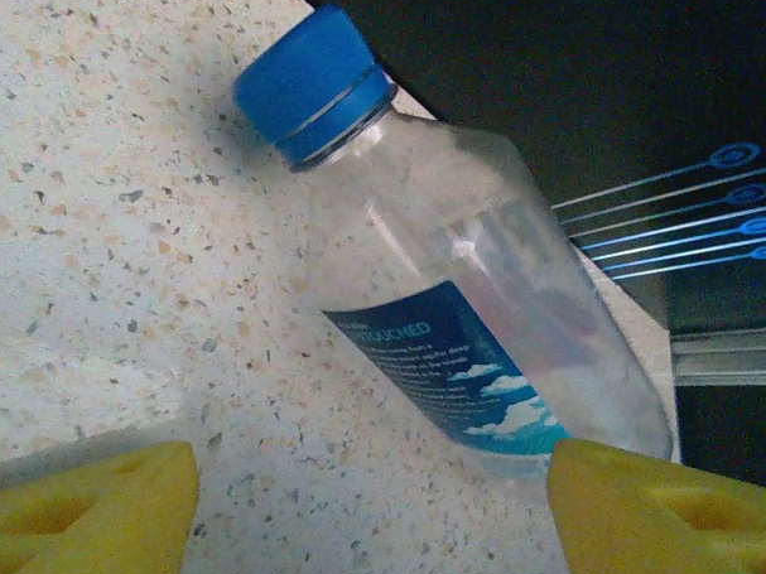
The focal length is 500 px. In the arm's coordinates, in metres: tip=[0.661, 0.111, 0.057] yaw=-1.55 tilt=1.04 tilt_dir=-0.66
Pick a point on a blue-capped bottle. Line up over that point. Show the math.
Blue-capped bottle: at (444, 266)
Going straight down, the gripper lands at: (258, 456)
Gap right in the picture ≈ 0.006 m
Gap up in the picture ≈ 0.038 m
Picture right, in the arm's axes = (cos(yaw), sin(yaw)) = (cos(-1.55), sin(-1.55)) = (0.021, -1.000)
Picture up, in the arm's axes = (-sin(yaw), cos(yaw)) = (1.000, 0.021)
Move = gap right * picture right + gap up * picture up = 0.006 * (0.021, -1.000) + 0.038 * (1.000, 0.021) = (0.038, -0.005) m
Goal = tip + move = (0.661, 0.111) + (0.038, -0.005) = (0.699, 0.106) m
Distance to move = sqrt(0.038^2 + (-0.005)^2) = 0.038 m
Lined up before the move (within 0.02 m)? 0.038 >= 0.02, so no
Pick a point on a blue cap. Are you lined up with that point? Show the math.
Blue cap: at (316, 81)
Going straight down, the gripper lands at: (258, 456)
Gap right in the picture ≈ -0.024 m, after correcting for the viewing angle (in raw pixels, the point is right of the landing spot)
Gap up in the picture ≈ 0.069 m
Picture right, in the arm's axes = (cos(yaw), sin(yaw)) = (cos(-1.55), sin(-1.55)) = (0.021, -1.000)
Picture up, in the arm's axes = (-sin(yaw), cos(yaw)) = (1.000, 0.021)
Move = gap right * picture right + gap up * picture up = -0.024 * (0.021, -1.000) + 0.069 * (1.000, 0.021) = (0.068, 0.025) m
Goal = tip + move = (0.661, 0.111) + (0.068, 0.025) = (0.729, 0.136) m
Distance to move = sqrt(0.068^2 + 0.025^2) = 0.072 m
Lined up (within 0.02 m)? 0.072 >= 0.02, so no
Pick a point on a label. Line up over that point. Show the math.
Label: at (428, 339)
Going straight down, the gripper lands at: (258, 456)
Gap right in the picture ≈ 0.013 m
Gap up in the picture ≈ 0.025 m
Picture right, in the arm's axes = (cos(yaw), sin(yaw)) = (cos(-1.55), sin(-1.55)) = (0.021, -1.000)
Picture up, in the arm's axes = (-sin(yaw), cos(yaw)) = (1.000, 0.021)
Move = gap right * picture right + gap up * picture up = 0.013 * (0.021, -1.000) + 0.025 * (1.000, 0.021) = (0.025, -0.012) m
Goal = tip + move = (0.661, 0.111) + (0.025, -0.012) = (0.686, 0.099) m
Distance to move = sqrt(0.025^2 + (-0.012)^2) = 0.028 m
Lined up before the move (within 0.02 m)? 0.028 >= 0.02, so no
